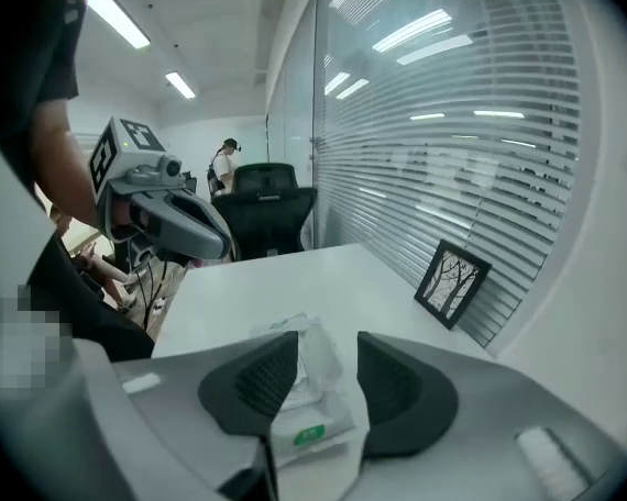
Query: With point (451, 147) as zero, what's the depth of point (263, 107)? No need to be exact. Write numbers in words.
Result: three hundred eighty-three centimetres
Query: Distance from point (284, 302) to point (316, 253)? No need to be exact. Write numbers in words.
Result: twenty-five centimetres
Query: Determine whether point (284, 302) is positioned farther from the camera than point (316, 253). Reply YES or NO.
Result: NO
Query: Could you tell me how far apart point (451, 147) and point (347, 293) really are? No need to be exact. Write numbers in words.
Result: forty-two centimetres
Query: Tell me if point (250, 311) is nearer to the camera than 80 centimetres. Reply YES or NO.
Result: YES
